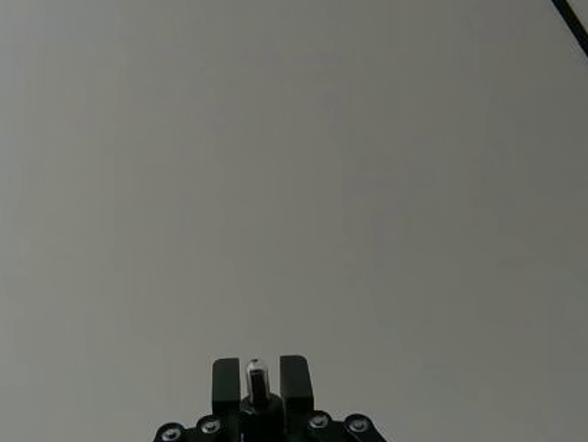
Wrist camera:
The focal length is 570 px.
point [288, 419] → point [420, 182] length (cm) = 14.5
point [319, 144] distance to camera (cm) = 27.2
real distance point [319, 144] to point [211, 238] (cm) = 8.6
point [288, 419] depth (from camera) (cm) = 15.9
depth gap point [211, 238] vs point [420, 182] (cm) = 4.6
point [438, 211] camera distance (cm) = 27.3
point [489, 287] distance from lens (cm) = 28.4
